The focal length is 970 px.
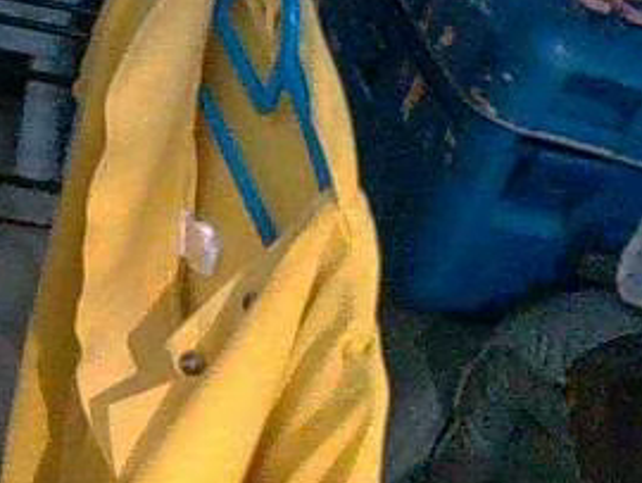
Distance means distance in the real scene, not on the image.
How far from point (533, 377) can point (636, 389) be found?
632 mm

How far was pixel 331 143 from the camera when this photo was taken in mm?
408

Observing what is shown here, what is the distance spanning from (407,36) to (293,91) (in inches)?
18.85

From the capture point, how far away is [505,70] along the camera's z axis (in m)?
0.75

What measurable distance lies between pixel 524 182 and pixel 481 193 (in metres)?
0.03

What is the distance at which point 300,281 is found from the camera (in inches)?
15.20

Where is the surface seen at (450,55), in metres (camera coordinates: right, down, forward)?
(0.100, -0.146, 0.808)

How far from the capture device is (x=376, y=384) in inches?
15.03

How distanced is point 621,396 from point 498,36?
2.267 feet

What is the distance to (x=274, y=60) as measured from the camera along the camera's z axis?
437 mm

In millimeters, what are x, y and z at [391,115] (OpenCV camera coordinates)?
(60, -111, 894)

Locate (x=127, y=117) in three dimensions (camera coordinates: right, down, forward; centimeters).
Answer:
(-9.0, -5.7, 44.5)

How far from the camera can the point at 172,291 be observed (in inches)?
18.57

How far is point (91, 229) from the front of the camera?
17.72 inches

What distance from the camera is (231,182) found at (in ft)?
1.52

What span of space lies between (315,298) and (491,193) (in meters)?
0.43

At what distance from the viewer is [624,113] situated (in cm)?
77.0
